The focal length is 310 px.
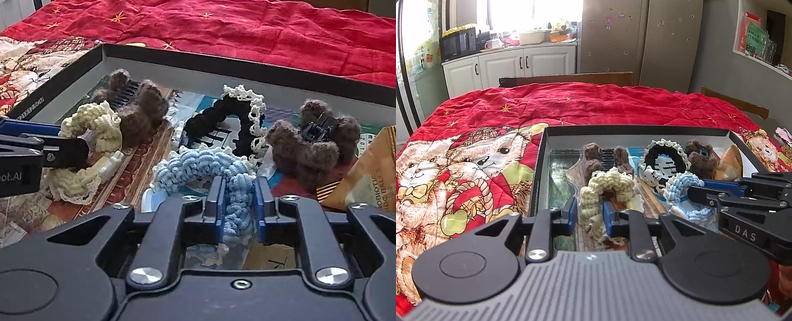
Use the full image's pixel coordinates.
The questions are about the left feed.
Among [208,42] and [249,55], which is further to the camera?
[208,42]

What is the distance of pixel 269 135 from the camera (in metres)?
0.18

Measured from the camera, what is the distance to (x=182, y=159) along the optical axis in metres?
0.16

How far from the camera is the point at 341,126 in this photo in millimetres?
173

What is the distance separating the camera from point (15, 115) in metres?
0.21

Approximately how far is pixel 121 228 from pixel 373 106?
7.76 inches

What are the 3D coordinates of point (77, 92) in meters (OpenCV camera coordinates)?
(-0.108, -0.056, 0.263)

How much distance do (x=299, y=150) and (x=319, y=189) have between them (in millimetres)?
26

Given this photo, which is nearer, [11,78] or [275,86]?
[275,86]

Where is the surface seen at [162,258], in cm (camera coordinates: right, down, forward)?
(-0.8, 2.2, 6.7)

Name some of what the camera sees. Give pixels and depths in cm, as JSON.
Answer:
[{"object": "orange snack packet", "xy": [379, 175], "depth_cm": 14.1}, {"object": "blue crocheted scrunchie", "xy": [200, 169], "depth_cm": 15.4}, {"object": "cream crocheted scrunchie", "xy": [94, 124], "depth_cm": 19.5}]

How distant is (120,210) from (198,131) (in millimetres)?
130

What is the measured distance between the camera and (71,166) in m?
0.19

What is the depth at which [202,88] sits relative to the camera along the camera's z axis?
25.3 centimetres

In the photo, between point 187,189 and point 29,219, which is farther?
point 29,219

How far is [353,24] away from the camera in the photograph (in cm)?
34.9

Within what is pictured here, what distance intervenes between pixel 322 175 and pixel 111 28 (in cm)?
35.0

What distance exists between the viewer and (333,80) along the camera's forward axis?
0.21 m
